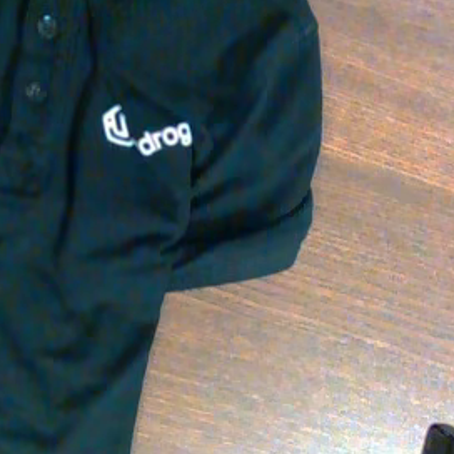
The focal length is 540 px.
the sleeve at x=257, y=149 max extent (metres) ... 0.133
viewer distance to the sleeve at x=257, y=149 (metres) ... 0.294
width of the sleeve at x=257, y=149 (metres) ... 0.068
